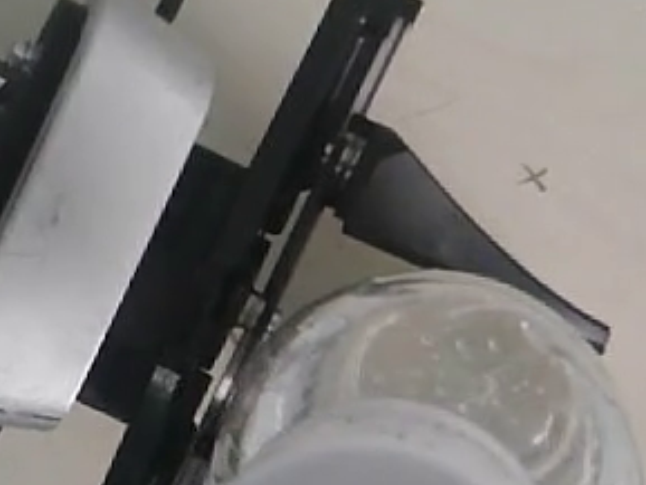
In this image, the depth of the surface at x=50, y=356 is roughly 179 millimeters.
A straight line from the surface at x=361, y=430 to the surface at x=231, y=137 would be 253 millimeters long.
The surface at x=314, y=79 has a depth from the camera of 248 millimeters.
Depth comparison of the surface at x=490, y=188 and the surface at x=358, y=425: the farther is the surface at x=490, y=188.
From where the picture was taken, the surface at x=231, y=137 is about 353 millimeters away.
Of the surface at x=25, y=74 and the surface at x=361, y=430, the camera is closer to the surface at x=361, y=430.
